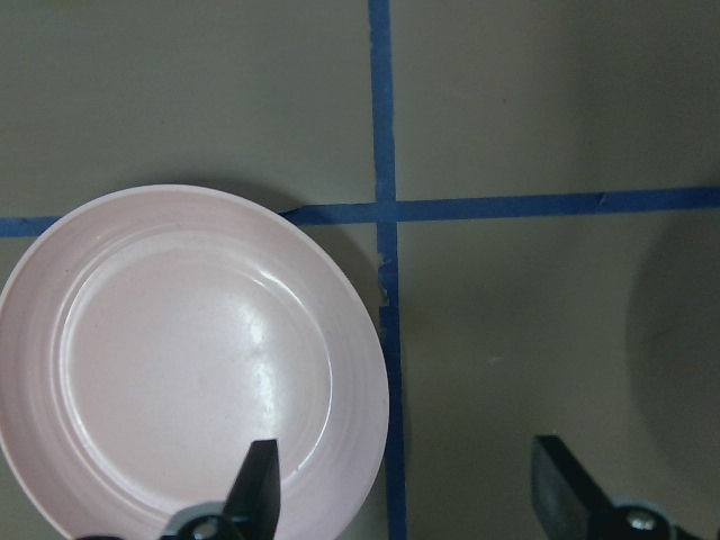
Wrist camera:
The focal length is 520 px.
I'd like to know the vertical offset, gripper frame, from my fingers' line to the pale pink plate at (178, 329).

In the wrist camera image, the vertical offset of the pale pink plate from the gripper's pointing line is 1.6 cm up.

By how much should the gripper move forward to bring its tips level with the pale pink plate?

The axial distance from the jaws to the pale pink plate is 11.2 cm.

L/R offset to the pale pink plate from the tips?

Laterally, the pale pink plate lies away from the gripper tips by 10.8 cm left.

